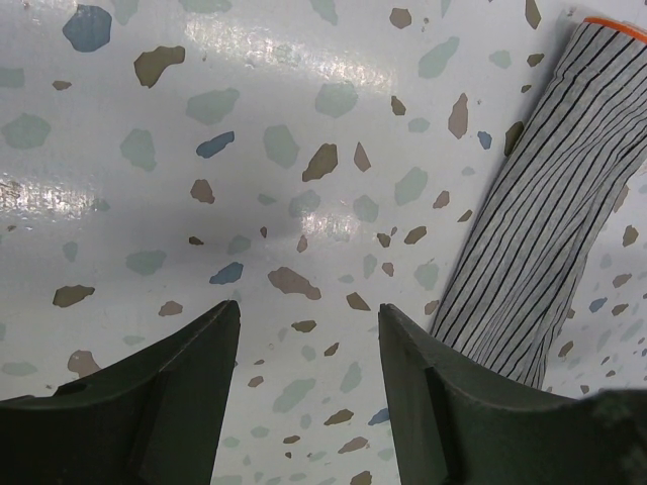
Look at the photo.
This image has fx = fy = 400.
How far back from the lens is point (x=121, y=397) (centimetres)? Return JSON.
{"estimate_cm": 6.4}
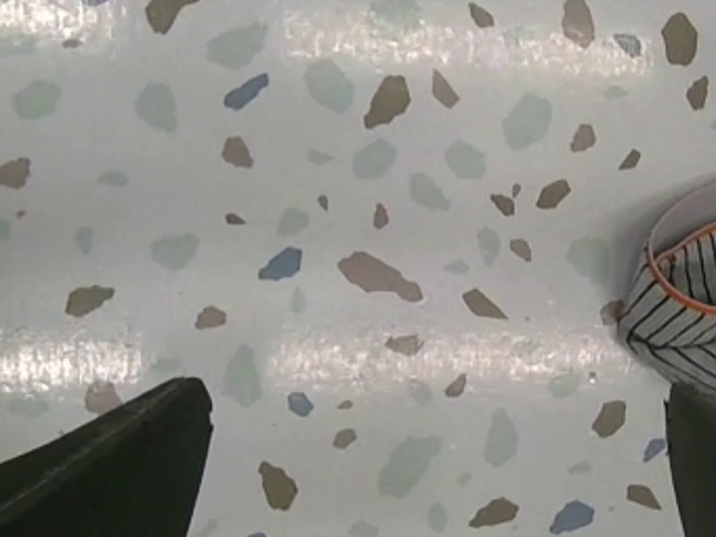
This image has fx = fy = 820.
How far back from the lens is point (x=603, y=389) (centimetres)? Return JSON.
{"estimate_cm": 30.4}
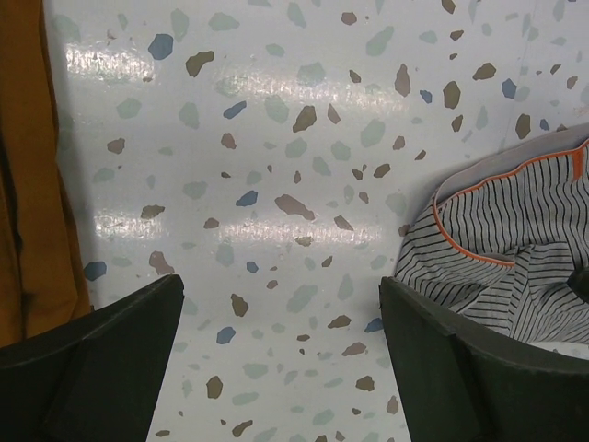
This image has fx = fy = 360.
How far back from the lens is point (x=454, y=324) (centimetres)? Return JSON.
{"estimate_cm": 9.2}
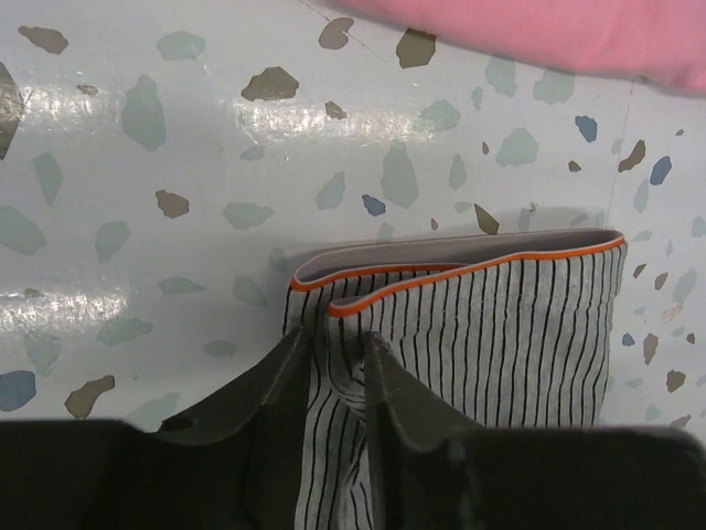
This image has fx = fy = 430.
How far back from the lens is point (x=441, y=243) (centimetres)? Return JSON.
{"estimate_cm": 18.3}
